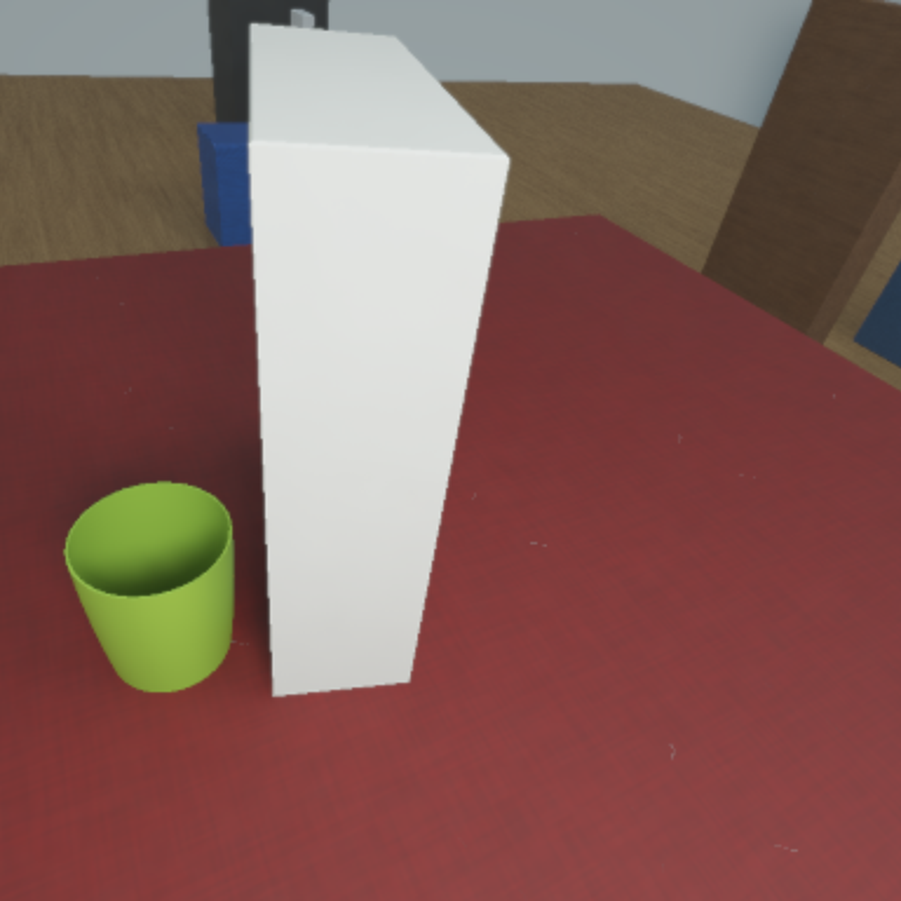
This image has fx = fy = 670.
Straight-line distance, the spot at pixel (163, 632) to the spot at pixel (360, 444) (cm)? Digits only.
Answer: 12.5
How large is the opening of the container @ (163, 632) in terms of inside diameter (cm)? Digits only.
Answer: 6.4
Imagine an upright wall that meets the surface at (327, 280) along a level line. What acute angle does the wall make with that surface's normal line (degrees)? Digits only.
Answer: 90
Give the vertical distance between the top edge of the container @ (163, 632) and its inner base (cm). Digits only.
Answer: 7.3
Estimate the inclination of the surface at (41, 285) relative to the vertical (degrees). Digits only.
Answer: 90
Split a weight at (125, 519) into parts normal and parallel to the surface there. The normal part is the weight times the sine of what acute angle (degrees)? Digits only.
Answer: 2
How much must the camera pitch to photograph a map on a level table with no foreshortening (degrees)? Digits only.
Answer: 51
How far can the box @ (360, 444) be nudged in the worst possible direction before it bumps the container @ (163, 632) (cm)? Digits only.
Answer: 1.5
